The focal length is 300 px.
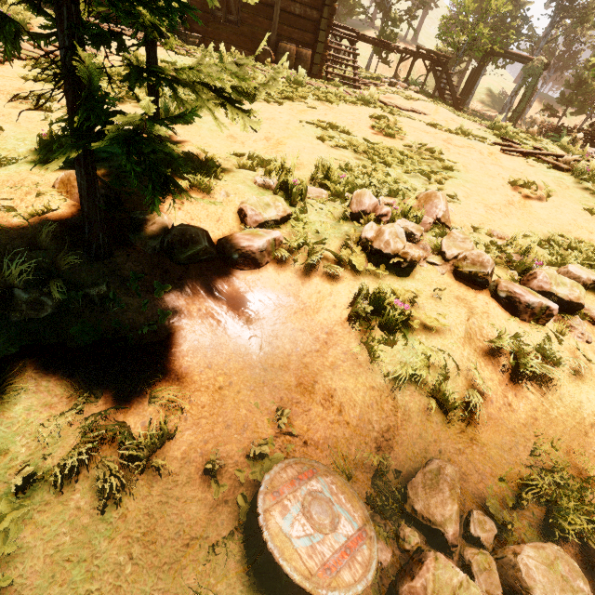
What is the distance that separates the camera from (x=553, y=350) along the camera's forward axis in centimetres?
282

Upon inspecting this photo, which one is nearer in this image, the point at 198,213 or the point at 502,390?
the point at 502,390

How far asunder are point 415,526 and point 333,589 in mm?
922

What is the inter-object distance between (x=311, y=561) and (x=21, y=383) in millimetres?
1941

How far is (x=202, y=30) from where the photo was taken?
37.4 ft

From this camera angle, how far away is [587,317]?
10.8ft

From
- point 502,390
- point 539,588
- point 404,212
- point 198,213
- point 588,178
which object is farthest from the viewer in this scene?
point 588,178

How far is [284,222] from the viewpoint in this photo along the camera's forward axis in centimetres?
337

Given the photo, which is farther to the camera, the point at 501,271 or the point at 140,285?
the point at 501,271

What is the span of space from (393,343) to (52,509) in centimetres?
254

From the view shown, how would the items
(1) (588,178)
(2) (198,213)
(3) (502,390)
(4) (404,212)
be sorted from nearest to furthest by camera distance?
(3) (502,390), (2) (198,213), (4) (404,212), (1) (588,178)

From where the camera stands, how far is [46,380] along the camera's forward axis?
6.23ft

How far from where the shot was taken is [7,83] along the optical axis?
14.6 feet

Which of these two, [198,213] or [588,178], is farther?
[588,178]

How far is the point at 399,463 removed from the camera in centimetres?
235

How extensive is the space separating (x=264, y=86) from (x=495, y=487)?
3.42 m

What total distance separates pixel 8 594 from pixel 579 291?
5.01 metres

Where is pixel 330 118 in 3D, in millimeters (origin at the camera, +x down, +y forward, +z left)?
(-3971, 6602, -732)

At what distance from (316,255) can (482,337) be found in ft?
5.80

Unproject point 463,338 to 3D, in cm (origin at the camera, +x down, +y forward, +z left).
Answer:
(38, 275, -153)

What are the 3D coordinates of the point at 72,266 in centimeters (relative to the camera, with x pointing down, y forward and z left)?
(-22, 211, 160)

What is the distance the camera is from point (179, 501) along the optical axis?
186 centimetres

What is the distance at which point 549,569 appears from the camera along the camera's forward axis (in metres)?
1.86
